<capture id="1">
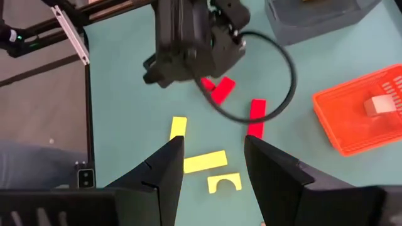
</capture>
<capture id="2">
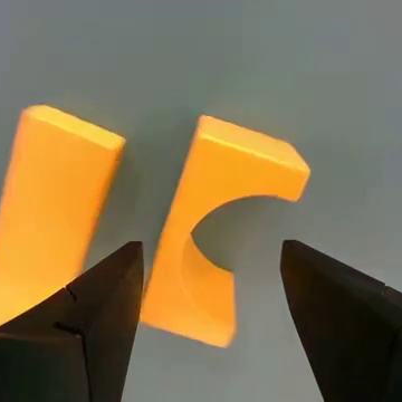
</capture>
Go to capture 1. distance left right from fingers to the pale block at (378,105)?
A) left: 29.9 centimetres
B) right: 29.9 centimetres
B) right: 29.9 centimetres
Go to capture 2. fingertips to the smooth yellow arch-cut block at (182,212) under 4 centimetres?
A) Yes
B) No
A) Yes
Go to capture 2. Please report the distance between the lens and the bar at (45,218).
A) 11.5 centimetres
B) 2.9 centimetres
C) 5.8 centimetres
A) 11.5 centimetres
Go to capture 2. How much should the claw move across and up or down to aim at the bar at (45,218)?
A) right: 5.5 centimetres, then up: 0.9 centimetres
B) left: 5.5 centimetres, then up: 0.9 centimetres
B) left: 5.5 centimetres, then up: 0.9 centimetres
